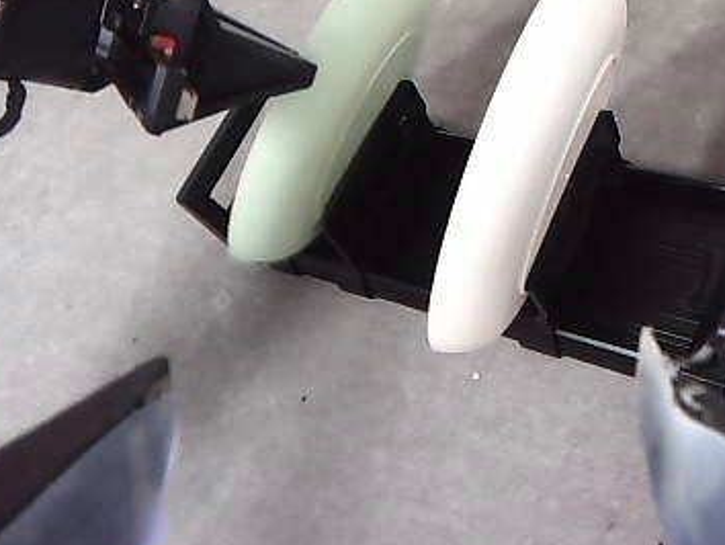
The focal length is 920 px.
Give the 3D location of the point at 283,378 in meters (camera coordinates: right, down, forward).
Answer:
(-0.047, 0.063, 0.560)

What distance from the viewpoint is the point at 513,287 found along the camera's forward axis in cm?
39.9

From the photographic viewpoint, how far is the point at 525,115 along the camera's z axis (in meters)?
0.33

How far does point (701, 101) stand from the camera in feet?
1.71

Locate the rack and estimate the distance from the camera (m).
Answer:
(644, 257), 0.484 m

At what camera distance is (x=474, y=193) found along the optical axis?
34.2cm

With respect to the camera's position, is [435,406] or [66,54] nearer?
[66,54]

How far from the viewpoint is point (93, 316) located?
0.65 metres

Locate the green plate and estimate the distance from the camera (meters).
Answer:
(338, 105), 0.437 meters

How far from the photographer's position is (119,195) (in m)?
0.70

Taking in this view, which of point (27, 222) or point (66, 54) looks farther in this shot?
point (27, 222)

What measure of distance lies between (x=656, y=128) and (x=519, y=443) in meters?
0.20

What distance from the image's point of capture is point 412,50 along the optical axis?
49.9 cm

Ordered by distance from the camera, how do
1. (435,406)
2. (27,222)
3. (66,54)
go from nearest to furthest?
1. (66,54)
2. (435,406)
3. (27,222)

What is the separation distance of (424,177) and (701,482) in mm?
473

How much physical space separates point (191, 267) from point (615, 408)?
0.30 meters

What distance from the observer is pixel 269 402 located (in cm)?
55.6

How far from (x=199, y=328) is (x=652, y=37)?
0.34 meters

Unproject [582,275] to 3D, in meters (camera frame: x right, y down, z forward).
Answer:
(0.119, 0.002, 0.494)
